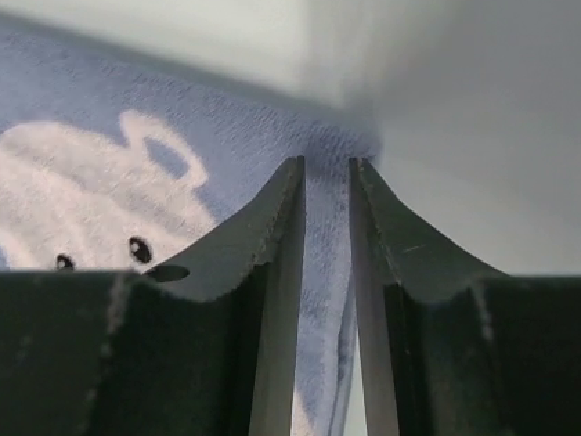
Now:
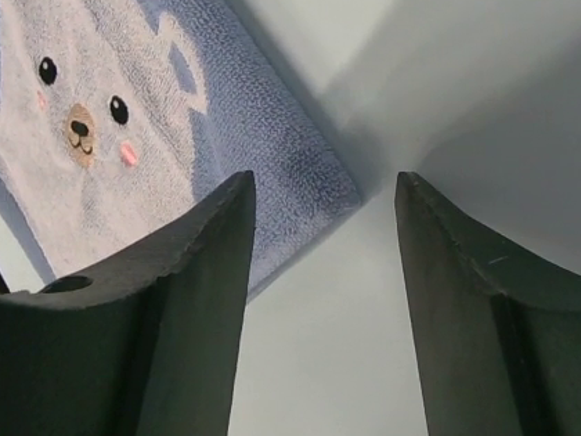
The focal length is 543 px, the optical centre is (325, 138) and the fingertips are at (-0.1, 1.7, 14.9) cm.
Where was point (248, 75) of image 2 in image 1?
[215, 107]
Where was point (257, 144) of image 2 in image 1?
[258, 156]
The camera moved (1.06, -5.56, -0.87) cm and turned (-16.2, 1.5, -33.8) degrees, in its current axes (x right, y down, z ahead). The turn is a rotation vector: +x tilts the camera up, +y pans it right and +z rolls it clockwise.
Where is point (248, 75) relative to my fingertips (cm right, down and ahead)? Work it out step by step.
Same point in image 1: (215, 107)
Lens distortion: small
Corrected for the turn = (215, 107) rotated by (16.2, -1.5, 33.8) degrees = (278, -112)
Disparity in y = -112 - 75 = -187 px
Pixels from centre = -112 - 138 = -250 px
Depth = (focal length × move down - pixels from centre × move ahead) / disparity = (543 × (-5.56) - (-250) × (-0.87)) / (-187) = (-3019.08 - 217.5) / (-187) = -3236.58 / (-187) = 17.3 cm
Right of the camera = (x - centre x) × depth / focal length = (248 - 325) × 17.3 / 543 = -2.5 cm
Down from the camera = (y - centre y) × depth / focal length = (75 - 138) × 17.3 / 543 = -2.0 cm
From the fingertips = (right, down, depth) - fingertips = (-2.5, -2.0, 17.3) - (-0.1, 1.7, 14.9) = (-2.4, -3.7, 2.4) cm
If I closed now, would that point be between the fingertips? no
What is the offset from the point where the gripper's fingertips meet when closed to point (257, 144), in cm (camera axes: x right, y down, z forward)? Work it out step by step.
Same point in image 1: (258, 156)
Lens distortion: small
Corrected for the turn = (258, 156) rotated by (16.2, -1.5, 33.8) degrees = (288, -39)
Disparity in y = -39 - 144 = -183 px
Pixels from centre = -39 - 138 = -177 px
Depth = (focal length × move down - pixels from centre × move ahead) / disparity = (543 × (-5.56) - (-177) × (-0.87)) / (-183) = (-3019.08 - 153.99) / (-183) = -3173.07 / (-183) = 17.3 cm
Right of the camera = (x - centre x) × depth / focal length = (257 - 325) × 17.3 / 543 = -2.2 cm
Down from the camera = (y - centre y) × depth / focal length = (144 - 138) × 17.3 / 543 = 0.2 cm
From the fingertips = (right, down, depth) - fingertips = (-2.2, 0.2, 17.3) - (-0.1, 1.7, 14.9) = (-2.1, -1.5, 2.4) cm
If I closed now, would that point be between the fingertips? no
